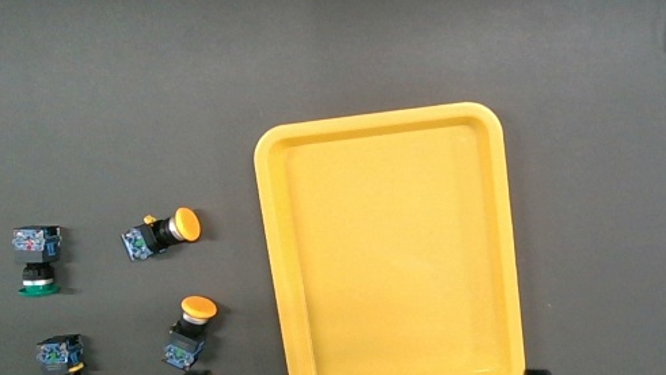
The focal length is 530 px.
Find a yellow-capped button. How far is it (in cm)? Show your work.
Pixel: (197, 306)
Edge pixels: (181, 305), (215, 310)
Apparent span = sqrt((215 - 181)**2 + (310 - 305)**2) = 34 px
Actual span ~ 3.9 cm
Distance from the camera = focal length * actual span / apparent span = 530 * 3.9 / 34 = 60.8 cm
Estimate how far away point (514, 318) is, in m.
0.58
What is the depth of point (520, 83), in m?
0.57
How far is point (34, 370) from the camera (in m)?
0.63
